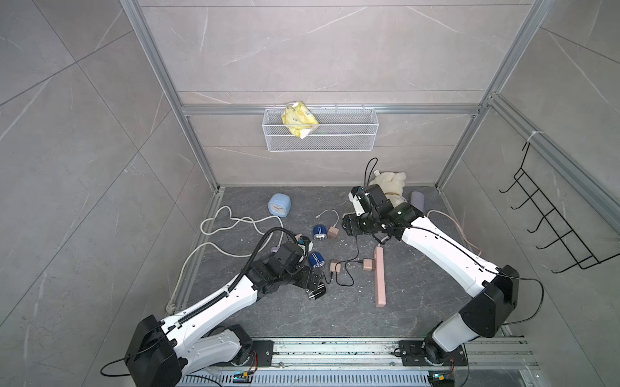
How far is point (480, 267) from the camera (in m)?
0.451
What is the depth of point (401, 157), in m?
1.125
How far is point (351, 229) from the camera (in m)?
0.703
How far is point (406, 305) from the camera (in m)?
0.851
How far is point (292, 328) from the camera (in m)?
0.802
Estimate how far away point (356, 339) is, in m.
0.787
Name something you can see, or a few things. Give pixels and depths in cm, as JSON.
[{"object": "black silver shaver", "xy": [321, 289], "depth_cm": 85.8}, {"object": "pink USB charger front", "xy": [333, 231], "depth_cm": 102.5}, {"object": "blue shaver held", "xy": [320, 232], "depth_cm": 101.3}, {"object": "thin white USB cable", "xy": [318, 216], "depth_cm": 109.2}, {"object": "pink charger on pink strip", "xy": [369, 264], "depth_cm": 92.7}, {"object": "pink power cord", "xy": [431, 210], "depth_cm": 109.6}]
